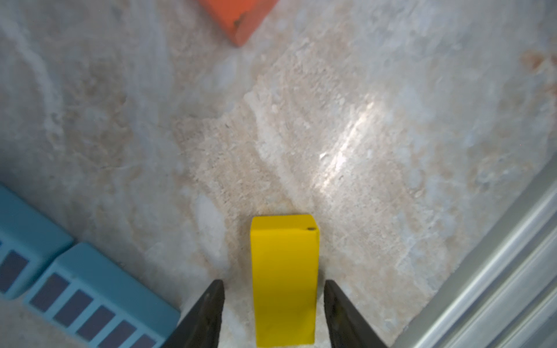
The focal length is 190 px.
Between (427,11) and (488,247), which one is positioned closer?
(427,11)

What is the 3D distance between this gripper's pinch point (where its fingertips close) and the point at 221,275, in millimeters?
27

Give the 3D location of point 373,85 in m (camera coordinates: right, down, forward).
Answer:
(0.040, -0.035, 0.079)

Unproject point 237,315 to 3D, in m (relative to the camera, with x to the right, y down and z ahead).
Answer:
(-0.020, 0.070, 0.105)

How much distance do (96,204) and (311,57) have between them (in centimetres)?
10.9

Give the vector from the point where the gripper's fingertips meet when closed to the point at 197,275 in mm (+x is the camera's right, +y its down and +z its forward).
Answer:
(-39, -4, 3)

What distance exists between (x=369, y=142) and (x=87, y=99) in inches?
4.58

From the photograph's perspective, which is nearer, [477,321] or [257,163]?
[257,163]

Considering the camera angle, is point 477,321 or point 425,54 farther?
point 477,321

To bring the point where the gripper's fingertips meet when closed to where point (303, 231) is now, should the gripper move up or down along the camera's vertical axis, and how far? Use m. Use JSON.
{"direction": "up", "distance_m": 0.030}

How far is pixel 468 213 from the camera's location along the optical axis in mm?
94

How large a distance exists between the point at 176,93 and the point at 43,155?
6.2 centimetres

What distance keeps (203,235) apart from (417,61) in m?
0.115

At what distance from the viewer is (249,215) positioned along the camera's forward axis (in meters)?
0.091

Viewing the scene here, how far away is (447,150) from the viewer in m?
0.087

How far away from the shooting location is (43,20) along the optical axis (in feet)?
0.229

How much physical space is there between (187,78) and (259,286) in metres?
0.084

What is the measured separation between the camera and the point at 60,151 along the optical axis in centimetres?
8.1

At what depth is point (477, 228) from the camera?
0.316 feet

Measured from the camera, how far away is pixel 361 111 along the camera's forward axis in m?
0.081

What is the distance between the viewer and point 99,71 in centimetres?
7.4

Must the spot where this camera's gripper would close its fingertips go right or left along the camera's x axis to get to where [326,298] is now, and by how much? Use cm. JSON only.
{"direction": "right", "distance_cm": 2.4}

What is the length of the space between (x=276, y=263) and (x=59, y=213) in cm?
10.0

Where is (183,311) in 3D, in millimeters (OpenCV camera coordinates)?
(-48, 66, 103)

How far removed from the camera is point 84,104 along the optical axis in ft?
0.253
